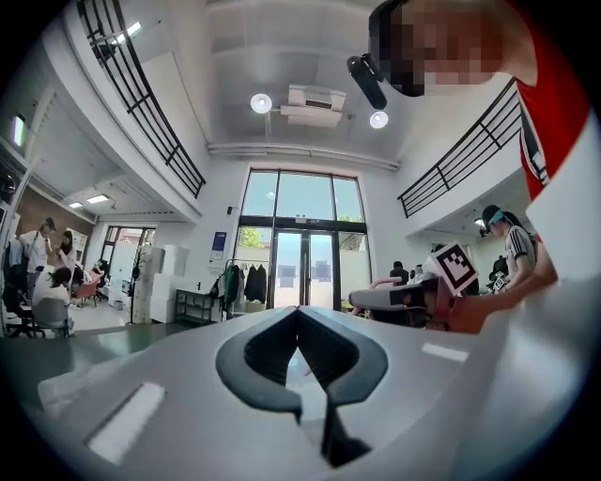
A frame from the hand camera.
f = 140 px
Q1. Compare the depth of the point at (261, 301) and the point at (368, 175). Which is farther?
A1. The point at (368, 175)

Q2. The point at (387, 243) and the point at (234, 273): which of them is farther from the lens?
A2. The point at (387, 243)

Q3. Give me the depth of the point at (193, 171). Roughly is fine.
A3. Approx. 3.0 m

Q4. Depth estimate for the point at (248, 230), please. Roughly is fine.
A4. Approx. 3.6 m

